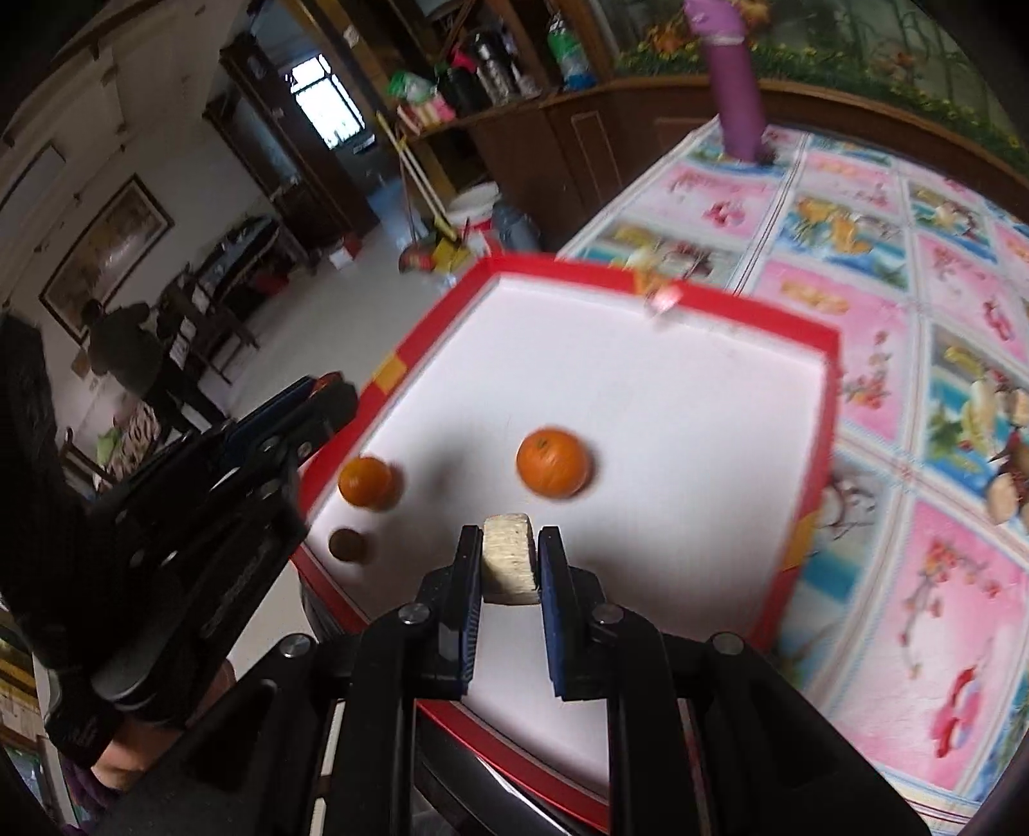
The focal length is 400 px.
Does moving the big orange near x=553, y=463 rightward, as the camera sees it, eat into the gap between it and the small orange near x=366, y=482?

No

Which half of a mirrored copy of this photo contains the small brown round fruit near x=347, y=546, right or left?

Right

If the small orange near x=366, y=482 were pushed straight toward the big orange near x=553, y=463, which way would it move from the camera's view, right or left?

Right

